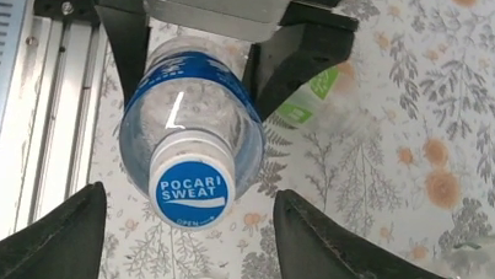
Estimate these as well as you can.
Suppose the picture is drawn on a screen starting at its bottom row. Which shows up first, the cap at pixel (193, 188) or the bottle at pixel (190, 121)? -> the cap
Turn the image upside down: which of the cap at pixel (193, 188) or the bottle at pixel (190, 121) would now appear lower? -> the bottle
